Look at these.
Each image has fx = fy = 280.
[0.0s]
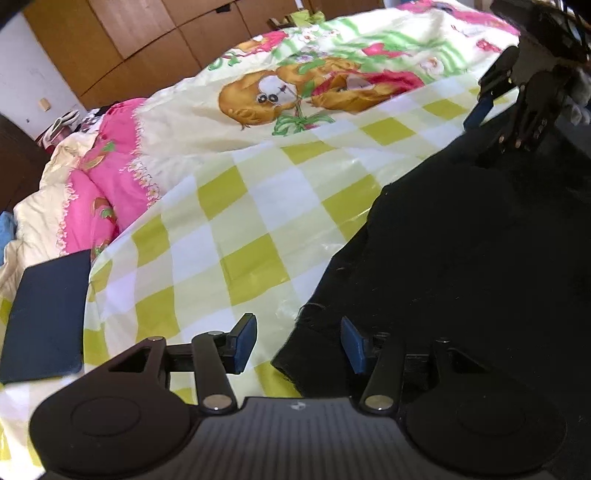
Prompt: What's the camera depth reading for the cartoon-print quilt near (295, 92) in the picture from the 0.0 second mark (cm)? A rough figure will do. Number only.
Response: 41

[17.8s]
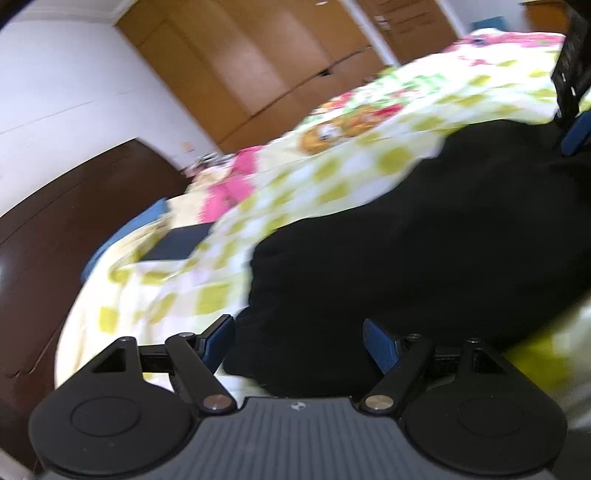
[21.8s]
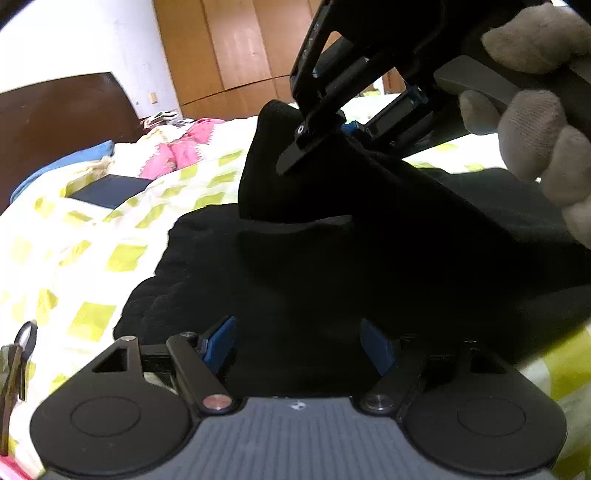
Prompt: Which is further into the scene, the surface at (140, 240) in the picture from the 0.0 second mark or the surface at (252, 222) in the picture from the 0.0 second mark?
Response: surface at (140, 240) in the picture from the 0.0 second mark

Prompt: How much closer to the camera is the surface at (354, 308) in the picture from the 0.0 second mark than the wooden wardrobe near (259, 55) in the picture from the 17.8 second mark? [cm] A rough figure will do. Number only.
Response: 165

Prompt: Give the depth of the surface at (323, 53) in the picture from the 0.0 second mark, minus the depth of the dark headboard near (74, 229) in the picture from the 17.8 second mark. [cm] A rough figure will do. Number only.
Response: -19

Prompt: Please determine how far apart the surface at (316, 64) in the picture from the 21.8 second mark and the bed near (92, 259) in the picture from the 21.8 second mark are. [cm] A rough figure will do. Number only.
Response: 38

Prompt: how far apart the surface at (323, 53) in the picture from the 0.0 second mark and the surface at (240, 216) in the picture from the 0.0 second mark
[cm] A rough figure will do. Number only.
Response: 53

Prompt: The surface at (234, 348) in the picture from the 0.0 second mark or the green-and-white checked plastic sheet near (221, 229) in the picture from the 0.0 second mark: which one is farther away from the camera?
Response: green-and-white checked plastic sheet near (221, 229) in the picture from the 0.0 second mark

